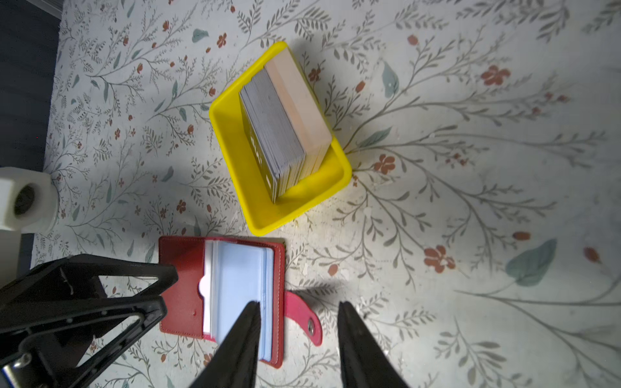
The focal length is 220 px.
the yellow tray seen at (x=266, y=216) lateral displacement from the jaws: Left 3.3 cm.
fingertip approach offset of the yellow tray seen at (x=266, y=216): 10.4 cm.
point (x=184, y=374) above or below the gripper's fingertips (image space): Below.
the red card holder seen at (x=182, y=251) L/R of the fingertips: Left.
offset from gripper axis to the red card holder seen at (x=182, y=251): Left 13.8 cm, down 8.2 cm.
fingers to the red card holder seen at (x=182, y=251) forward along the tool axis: 13.1 cm.
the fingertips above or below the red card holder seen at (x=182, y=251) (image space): Below.
